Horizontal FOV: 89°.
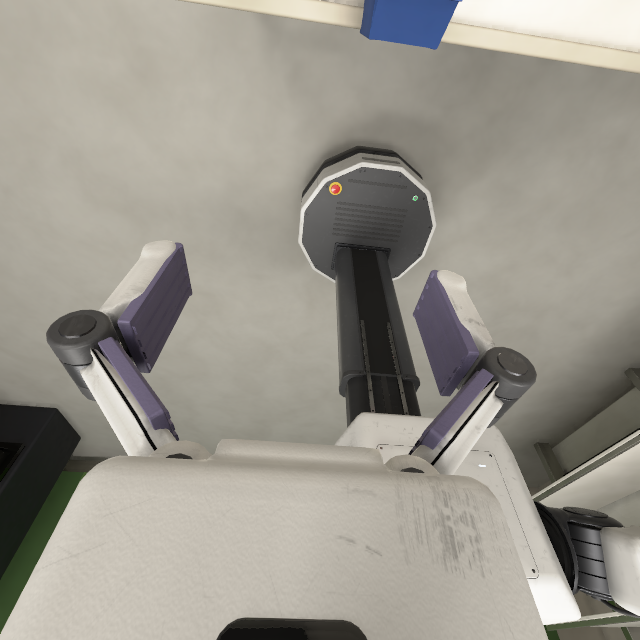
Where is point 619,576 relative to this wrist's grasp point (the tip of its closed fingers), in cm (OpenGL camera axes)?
(41.2, -36.5, -30.7)

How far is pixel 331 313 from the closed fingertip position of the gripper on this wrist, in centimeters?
185.6

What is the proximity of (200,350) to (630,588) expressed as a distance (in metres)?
2.197

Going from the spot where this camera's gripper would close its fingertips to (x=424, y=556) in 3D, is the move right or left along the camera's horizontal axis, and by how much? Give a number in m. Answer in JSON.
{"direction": "right", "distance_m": 0.020}

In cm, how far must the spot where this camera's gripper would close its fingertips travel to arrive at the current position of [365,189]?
118.8

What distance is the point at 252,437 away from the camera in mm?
3106

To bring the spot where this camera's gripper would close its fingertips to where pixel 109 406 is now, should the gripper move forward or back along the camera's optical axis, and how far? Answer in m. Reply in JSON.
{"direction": "back", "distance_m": 0.055}

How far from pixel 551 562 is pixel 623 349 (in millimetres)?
2444

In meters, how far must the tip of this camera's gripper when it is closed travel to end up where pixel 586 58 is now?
0.708

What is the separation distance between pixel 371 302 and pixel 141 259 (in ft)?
3.393

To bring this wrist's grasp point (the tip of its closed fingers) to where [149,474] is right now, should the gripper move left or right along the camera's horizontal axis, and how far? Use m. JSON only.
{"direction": "left", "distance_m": 0.022}

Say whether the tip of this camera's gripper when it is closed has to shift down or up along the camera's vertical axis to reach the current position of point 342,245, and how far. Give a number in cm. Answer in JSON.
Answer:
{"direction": "up", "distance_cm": 29.6}

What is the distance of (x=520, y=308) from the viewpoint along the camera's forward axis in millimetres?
1943

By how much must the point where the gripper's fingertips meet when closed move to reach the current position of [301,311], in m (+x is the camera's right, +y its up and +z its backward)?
(-0.107, 0.035, -1.846)

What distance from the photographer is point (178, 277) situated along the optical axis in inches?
4.76

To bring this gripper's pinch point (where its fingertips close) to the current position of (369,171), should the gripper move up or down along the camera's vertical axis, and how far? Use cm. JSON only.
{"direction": "up", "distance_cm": 51.6}

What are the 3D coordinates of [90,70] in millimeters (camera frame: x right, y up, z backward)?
(-833, 905, -1182)

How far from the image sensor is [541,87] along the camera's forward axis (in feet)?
3.936

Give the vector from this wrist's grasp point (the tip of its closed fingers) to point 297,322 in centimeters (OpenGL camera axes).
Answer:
(-13.6, -3.2, -191.1)

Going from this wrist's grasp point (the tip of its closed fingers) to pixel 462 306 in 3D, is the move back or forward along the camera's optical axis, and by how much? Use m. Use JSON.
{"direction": "back", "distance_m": 0.022}
